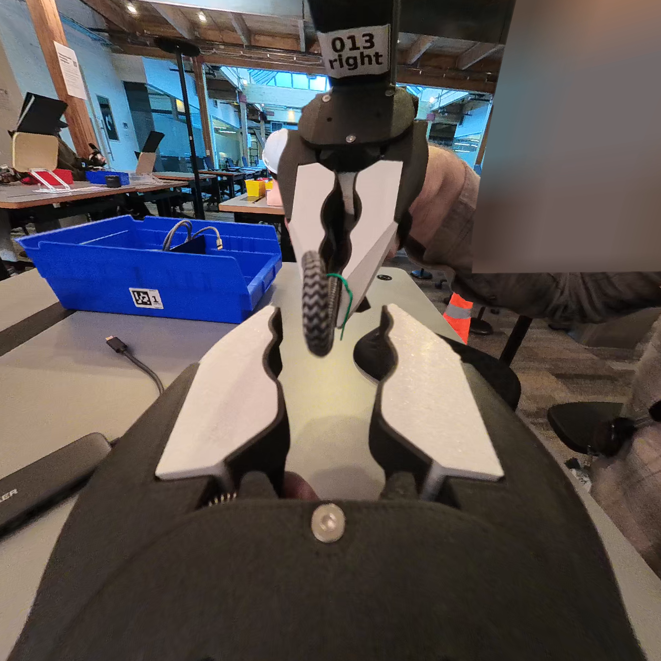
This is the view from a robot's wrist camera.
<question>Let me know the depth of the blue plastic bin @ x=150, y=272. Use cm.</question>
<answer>36</answer>
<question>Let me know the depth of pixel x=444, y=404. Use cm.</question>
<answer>8</answer>
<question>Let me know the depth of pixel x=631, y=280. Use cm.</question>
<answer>29</answer>
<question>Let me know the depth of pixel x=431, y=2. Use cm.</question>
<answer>297</answer>
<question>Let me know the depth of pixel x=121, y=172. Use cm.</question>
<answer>263</answer>
